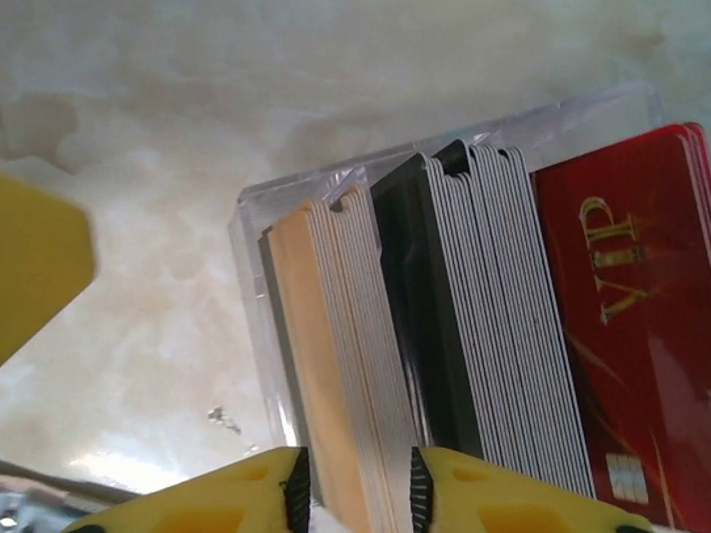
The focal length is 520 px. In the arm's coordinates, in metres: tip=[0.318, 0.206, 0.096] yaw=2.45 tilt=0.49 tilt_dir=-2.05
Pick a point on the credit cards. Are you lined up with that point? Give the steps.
Credit cards: pixel (489, 338)
Spot straight below the gripper: (373, 432)
Error right in the image ≈ 0.026 m
Error up in the image ≈ 0.022 m
Image right, in the arm's axes = (cos(yaw), sin(yaw)) = (cos(2.45), sin(2.45)) = (-0.770, 0.638)
Image up, in the arm's axes = (-sin(yaw), cos(yaw)) = (-0.638, -0.770)
Move = error right × image right + error up × image up = 0.026 × (-0.770, 0.638) + 0.022 × (-0.638, -0.770) = (-0.034, 0.000) m
New position = tip + move = (0.318, 0.206) + (-0.034, 0.000) = (0.284, 0.206) m
Distance to move = √((-0.034)² + 0.000²) = 0.034 m
Lined up (within 0.02 m)? 0.034 ≥ 0.02, so no
